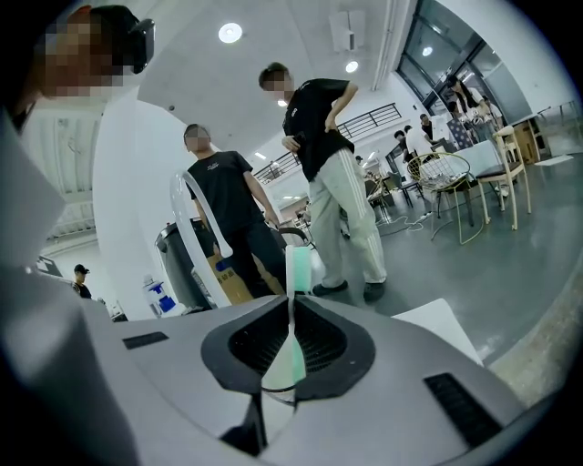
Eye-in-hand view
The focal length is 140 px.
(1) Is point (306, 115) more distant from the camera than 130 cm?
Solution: no
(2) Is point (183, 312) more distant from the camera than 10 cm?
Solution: yes
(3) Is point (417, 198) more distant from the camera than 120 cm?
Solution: yes
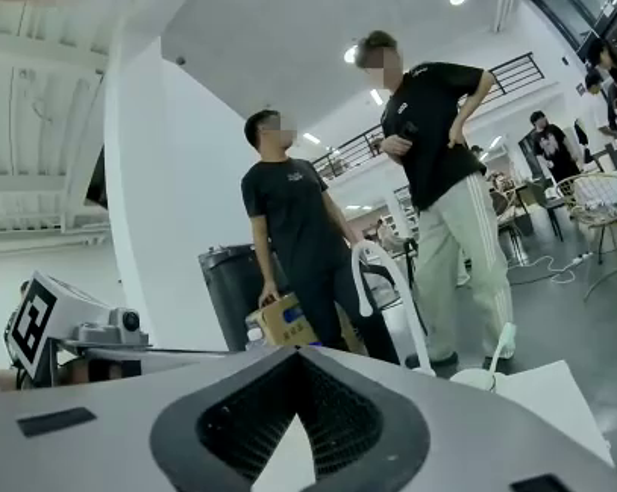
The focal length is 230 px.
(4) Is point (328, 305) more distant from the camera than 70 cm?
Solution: yes
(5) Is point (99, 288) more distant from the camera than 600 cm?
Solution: no
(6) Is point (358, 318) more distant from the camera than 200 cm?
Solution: no
